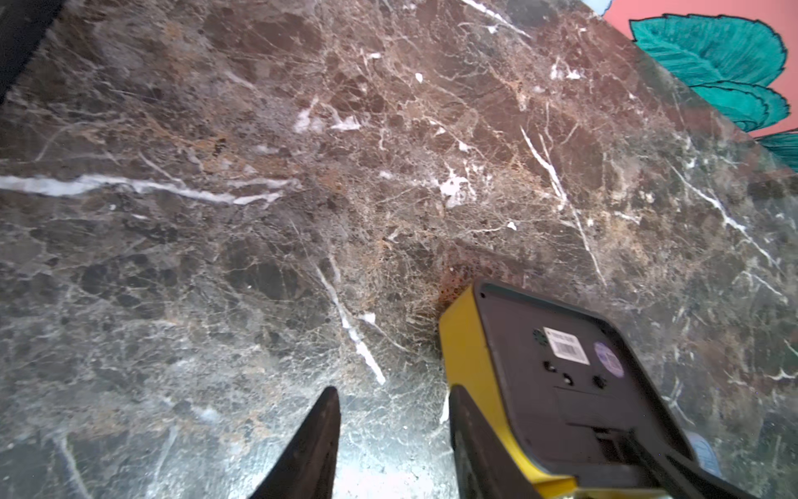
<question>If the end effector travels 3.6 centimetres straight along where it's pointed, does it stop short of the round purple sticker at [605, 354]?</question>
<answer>Yes</answer>
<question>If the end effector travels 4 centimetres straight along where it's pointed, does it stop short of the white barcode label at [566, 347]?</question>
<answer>Yes</answer>
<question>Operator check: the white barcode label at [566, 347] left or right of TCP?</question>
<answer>right</answer>
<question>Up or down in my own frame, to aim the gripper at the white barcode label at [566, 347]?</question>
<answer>In the gripper's own frame, the vertical direction toward the white barcode label at [566, 347] is down.</answer>
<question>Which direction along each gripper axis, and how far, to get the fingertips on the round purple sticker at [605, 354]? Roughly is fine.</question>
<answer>Move 0.15 metres to the right, 0.07 metres down and 0.08 metres forward.</answer>
